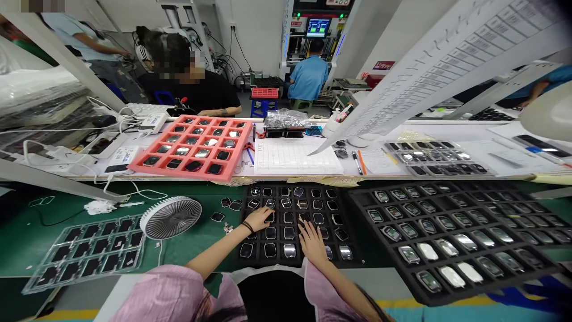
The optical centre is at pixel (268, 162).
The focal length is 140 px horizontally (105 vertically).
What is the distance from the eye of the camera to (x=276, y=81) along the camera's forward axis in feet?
7.048

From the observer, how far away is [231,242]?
0.374 m

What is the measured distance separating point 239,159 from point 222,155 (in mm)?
58

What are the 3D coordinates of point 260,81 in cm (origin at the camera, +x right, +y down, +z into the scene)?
(-11.6, -163.4, 216.8)

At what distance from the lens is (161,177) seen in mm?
462

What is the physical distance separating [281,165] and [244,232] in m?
0.297

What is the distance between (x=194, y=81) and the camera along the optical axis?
840mm

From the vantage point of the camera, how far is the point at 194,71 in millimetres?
836

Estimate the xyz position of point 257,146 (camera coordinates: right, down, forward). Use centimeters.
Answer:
(-3.8, -8.0, 54.8)

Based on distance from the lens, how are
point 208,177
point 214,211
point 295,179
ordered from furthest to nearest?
point 214,211, point 295,179, point 208,177

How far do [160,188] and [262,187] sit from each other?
1.681ft

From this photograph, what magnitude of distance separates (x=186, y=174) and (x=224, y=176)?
11.9cm

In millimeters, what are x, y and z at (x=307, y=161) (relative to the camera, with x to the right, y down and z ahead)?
(142, -1, 505)

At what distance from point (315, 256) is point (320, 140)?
1.749ft

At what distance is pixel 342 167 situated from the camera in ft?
1.619

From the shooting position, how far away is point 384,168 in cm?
50.0

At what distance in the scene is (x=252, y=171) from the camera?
0.472 meters

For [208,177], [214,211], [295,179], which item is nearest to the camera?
[208,177]

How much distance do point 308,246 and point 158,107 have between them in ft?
5.727

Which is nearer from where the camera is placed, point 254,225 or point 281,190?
point 254,225

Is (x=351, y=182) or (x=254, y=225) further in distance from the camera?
(x=351, y=182)

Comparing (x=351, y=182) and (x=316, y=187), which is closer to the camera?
(x=351, y=182)

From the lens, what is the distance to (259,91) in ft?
6.510
